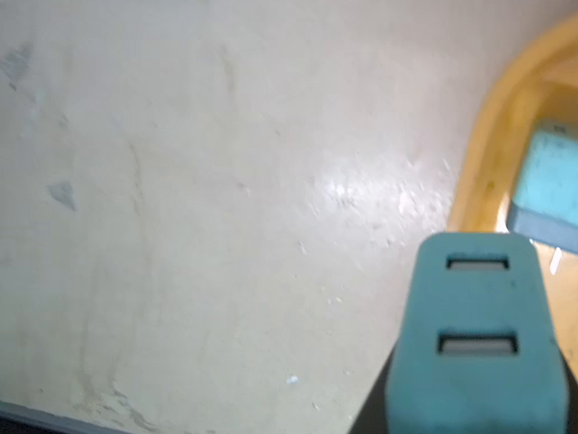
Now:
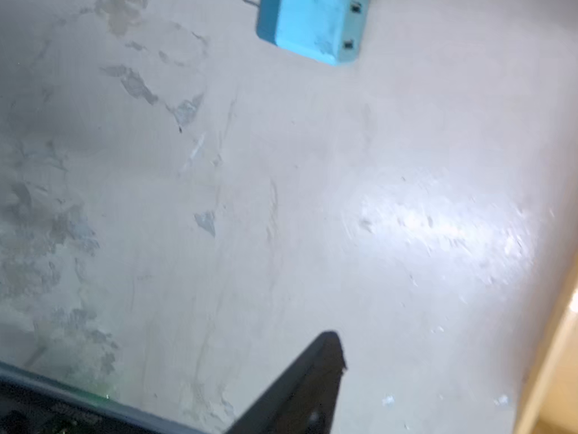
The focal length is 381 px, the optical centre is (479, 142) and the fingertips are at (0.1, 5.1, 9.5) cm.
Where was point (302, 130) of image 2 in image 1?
[153, 79]
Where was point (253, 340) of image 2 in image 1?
[137, 324]
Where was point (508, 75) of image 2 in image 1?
[381, 1]
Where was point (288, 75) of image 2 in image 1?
[127, 12]
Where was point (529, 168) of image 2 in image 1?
[416, 113]
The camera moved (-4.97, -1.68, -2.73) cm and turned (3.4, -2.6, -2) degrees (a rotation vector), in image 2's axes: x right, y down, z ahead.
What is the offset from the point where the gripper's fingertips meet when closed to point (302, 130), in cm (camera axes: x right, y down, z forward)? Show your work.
Same point in image 1: (153, 79)
Lens distortion: small
With the camera's turn undone = (153, 79) rotated by (-3.4, 2.6, 2) degrees = (186, 93)
Shift in x = 186 - 302 = -116 px
Pixels from centre = 186 - 479 = -293 px
Depth = (focal length * move right - pixels from centre * move ahead) / shift = (381 * (-4.97) - (-293) * (-2.73)) / (-116) = (-1893.57 - 799.89) / (-116) = -2693.46 / (-116) = 23.2 cm
Right of the camera = (x - centre x) * depth / focal length = (302 - 479) * 23.2 / 381 = -10.8 cm
Down from the camera = (y - centre y) * depth / focal length = (130 - 142) * 23.2 / 381 = -0.7 cm
Offset = (right, down, depth) - fingertips = (-10.8, -0.7, 23.2) - (0.1, 5.1, 9.5) = (-10.9, -5.8, 13.7) cm
Between the fingers? no
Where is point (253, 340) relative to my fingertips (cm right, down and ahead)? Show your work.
Same point in image 1: (137, 324)
Lens distortion: small
With the camera's turn undone = (137, 324) rotated by (-3.4, 2.6, 2) degrees = (151, 333)
Shift in x = 151 - 253 = -102 px
Pixels from centre = 151 - 479 = -328 px
Depth = (focal length * move right - pixels from centre * move ahead) / shift = (381 * (-4.97) - (-328) * (-2.73)) / (-102) = (-1893.57 - 895.44) / (-102) = -2789.01 / (-102) = 27.3 cm
Right of the camera ≈ -16.2 cm
Down from the camera ≈ 13.3 cm
Offset = (right, down, depth) - fingertips = (-16.2, 13.3, 27.3) - (0.1, 5.1, 9.5) = (-16.3, 8.2, 17.8) cm
Between the fingers? no
